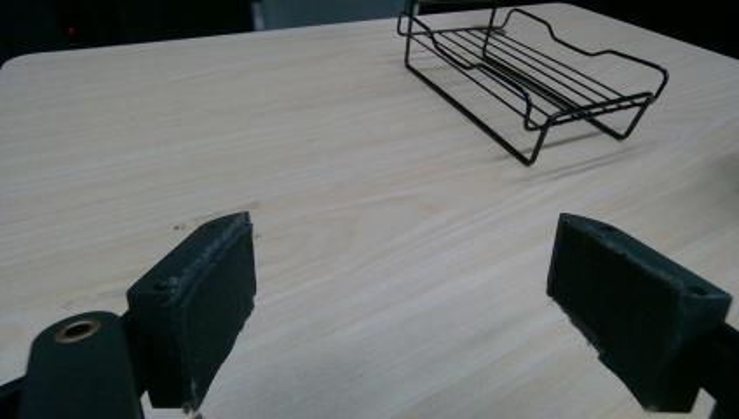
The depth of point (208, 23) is 132.5 centimeters.
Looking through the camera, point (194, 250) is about 7.6 centimeters away.
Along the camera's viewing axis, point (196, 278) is 6.9 centimeters out.
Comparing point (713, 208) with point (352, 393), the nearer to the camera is point (352, 393).
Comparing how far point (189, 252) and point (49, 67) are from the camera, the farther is point (49, 67).
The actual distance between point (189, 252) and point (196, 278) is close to 0.8 centimeters.
